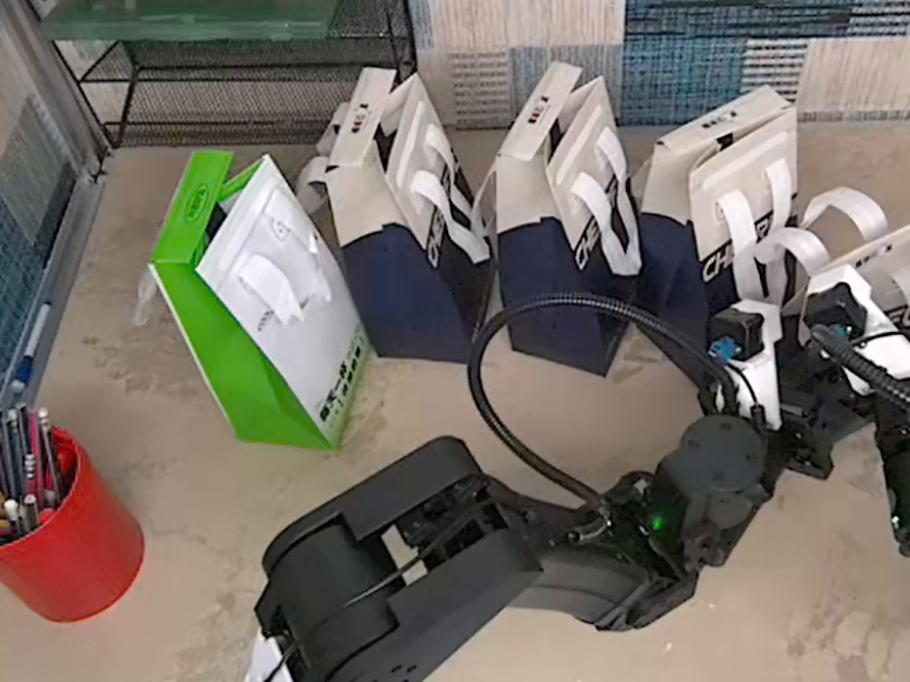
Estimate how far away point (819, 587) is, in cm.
89.0
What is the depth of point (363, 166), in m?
0.83
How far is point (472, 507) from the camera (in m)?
0.57
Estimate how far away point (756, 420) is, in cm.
71.9
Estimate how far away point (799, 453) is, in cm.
79.1
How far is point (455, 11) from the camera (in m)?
1.15
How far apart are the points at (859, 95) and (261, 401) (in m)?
0.78
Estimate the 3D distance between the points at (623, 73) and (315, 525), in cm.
77.9
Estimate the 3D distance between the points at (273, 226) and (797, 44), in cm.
65.0
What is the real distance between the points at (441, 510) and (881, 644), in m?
0.47
